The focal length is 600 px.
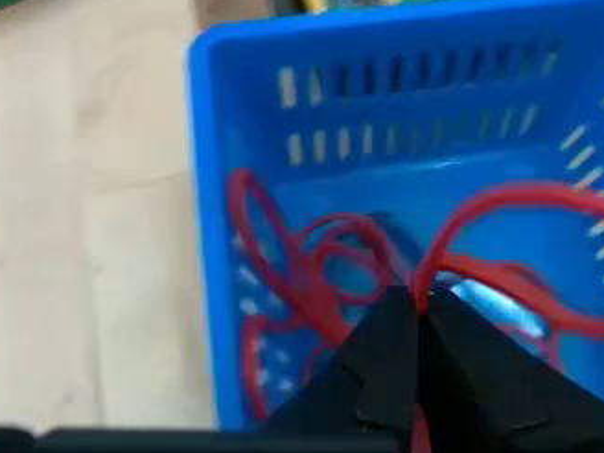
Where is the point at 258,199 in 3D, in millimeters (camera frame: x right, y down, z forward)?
(-10, -7, 150)

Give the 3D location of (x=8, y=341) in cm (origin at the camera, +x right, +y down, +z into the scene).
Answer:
(-8.0, 3.1, 17.2)

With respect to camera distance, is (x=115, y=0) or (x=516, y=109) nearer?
(x=516, y=109)

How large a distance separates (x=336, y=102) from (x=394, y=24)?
2.7 centimetres

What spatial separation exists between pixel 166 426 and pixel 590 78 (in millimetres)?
147

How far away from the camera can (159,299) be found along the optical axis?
17.4 centimetres

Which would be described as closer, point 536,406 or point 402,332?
point 536,406

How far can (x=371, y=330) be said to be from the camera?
3.30 inches

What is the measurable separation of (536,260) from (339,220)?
0.193ft

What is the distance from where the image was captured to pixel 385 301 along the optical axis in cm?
9.7

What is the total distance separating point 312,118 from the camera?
160 mm

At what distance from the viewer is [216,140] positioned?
0.421 feet

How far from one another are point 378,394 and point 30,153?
0.533 feet

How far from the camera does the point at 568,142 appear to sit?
0.562ft

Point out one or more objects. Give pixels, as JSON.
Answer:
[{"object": "red band", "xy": [560, 271]}]

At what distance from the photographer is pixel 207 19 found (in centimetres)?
20.9

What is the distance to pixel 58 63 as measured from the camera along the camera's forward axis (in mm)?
205

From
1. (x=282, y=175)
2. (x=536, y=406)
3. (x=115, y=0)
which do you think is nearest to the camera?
(x=536, y=406)
